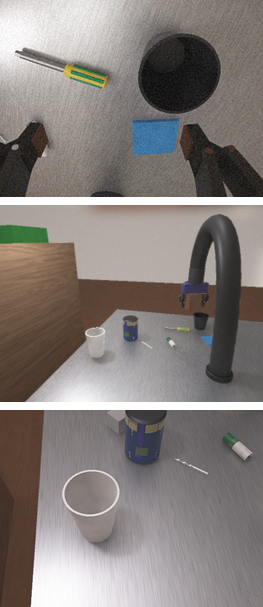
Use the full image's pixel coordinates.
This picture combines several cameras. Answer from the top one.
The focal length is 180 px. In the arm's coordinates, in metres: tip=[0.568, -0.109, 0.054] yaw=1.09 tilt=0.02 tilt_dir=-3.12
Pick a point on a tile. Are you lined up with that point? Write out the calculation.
Tile: pixel (154, 136)
Spot straight below the gripper: (119, 65)
Gap right in the picture ≈ 0.054 m
Gap up in the picture ≈ -0.118 m
Picture right, in the arm's axes = (cos(yaw), sin(yaw)) = (cos(1.09), sin(1.09)) = (0.462, 0.887)
Picture up, in the arm's axes = (-sin(yaw), cos(yaw)) = (-0.887, 0.462)
Move = gap right · picture right + gap up · picture up = 0.054 · (0.462, 0.887) + (-0.118) · (-0.887, 0.462) = (0.130, -0.007) m
Goal = tip + move = (0.568, -0.109) + (0.130, -0.007) = (0.698, -0.116) m
Distance to move = √(0.130² + (-0.007)²) = 0.130 m
Lined up (within 0.02 m)? 0.130 ≥ 0.02, so no
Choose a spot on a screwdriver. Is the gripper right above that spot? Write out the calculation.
Screwdriver: pixel (69, 70)
Spot straight below the gripper: (119, 65)
Gap right in the picture ≈ -0.064 m
Gap up in the picture ≈ 0.000 m
Picture right, in the arm's axes = (cos(yaw), sin(yaw)) = (cos(1.09), sin(1.09)) = (0.462, 0.887)
Picture up, in the arm's axes = (-sin(yaw), cos(yaw)) = (-0.887, 0.462)
Move = gap right · picture right + gap up · picture up = -0.064 · (0.462, 0.887) + 0.000 · (-0.887, 0.462) = (-0.030, -0.057) m
Goal = tip + move = (0.568, -0.109) + (-0.030, -0.057) = (0.538, -0.166) m
Distance to move = √((-0.030)² + (-0.057)²) = 0.064 m
Lined up (within 0.02 m)? 0.064 ≥ 0.02, so no
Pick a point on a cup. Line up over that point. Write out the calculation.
Cup: pixel (178, 72)
Spot straight below the gripper: (119, 65)
Gap right in the picture ≈ 0.076 m
Gap up in the picture ≈ -0.005 m
Picture right, in the arm's axes = (cos(yaw), sin(yaw)) = (cos(1.09), sin(1.09)) = (0.462, 0.887)
Picture up, in the arm's axes = (-sin(yaw), cos(yaw)) = (-0.887, 0.462)
Move = gap right · picture right + gap up · picture up = 0.076 · (0.462, 0.887) + (-0.005) · (-0.887, 0.462) = (0.040, 0.065) m
Goal = tip + move = (0.568, -0.109) + (0.040, 0.065) = (0.608, -0.044) m
Distance to move = √(0.040² + 0.065²) = 0.076 m
Lined up already (within 0.02 m)? 0.076 ≥ 0.02, so no
